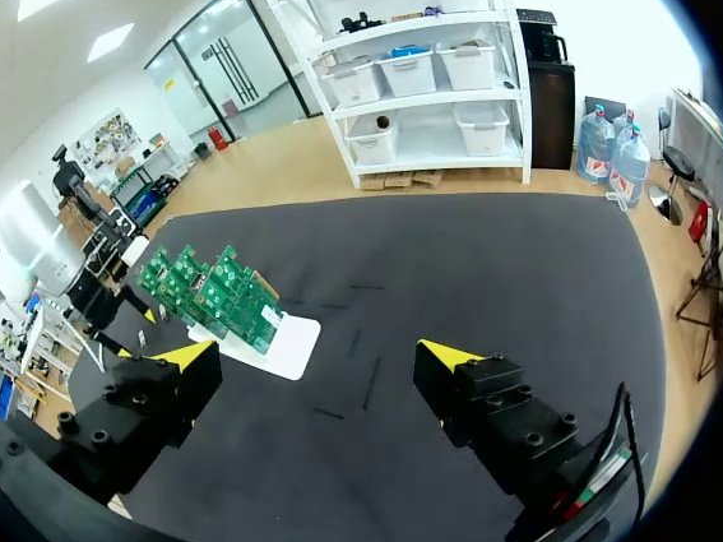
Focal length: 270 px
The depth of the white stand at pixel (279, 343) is 31.8 cm.
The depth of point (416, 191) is 156.7 cm.
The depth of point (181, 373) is 7.1 cm.
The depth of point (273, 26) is 207.2 cm.
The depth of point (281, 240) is 45.2 cm.
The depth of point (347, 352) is 29.1 cm.
